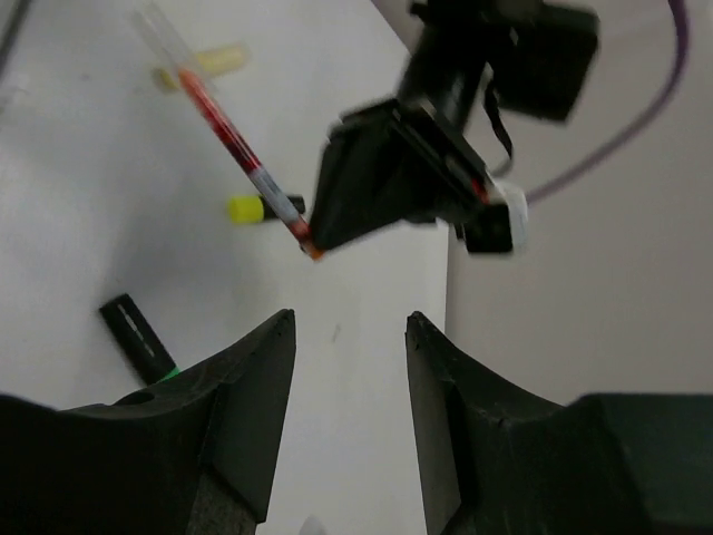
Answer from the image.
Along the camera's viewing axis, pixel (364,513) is fifty-six centimetres out.
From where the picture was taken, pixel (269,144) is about forty-nine centimetres away.
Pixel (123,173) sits thirty-five centimetres from the camera.
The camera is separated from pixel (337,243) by twenty-four centimetres.
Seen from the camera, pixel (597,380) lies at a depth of sixty-five centimetres.
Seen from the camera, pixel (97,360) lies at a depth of thirty-two centimetres.
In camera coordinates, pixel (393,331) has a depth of sixty-six centimetres.
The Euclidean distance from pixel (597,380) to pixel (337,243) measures fifty-eight centimetres.
